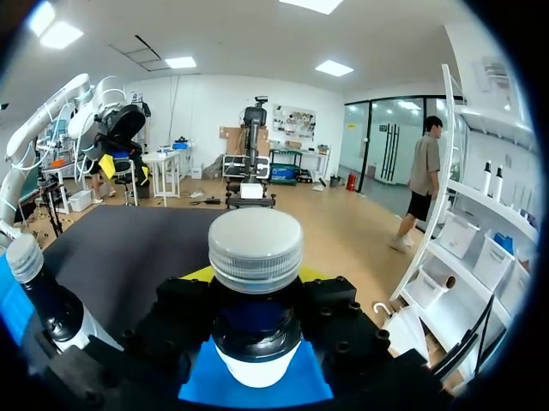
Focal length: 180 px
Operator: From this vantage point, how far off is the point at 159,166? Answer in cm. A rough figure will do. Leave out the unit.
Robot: 278
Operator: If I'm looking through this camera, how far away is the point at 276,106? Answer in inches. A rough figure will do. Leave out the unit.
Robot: 158
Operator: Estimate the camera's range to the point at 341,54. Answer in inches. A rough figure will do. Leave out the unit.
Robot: 81
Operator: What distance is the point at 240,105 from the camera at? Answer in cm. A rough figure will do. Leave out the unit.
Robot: 383
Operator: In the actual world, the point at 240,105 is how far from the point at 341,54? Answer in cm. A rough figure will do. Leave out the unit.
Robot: 256
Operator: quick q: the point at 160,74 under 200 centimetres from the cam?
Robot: No
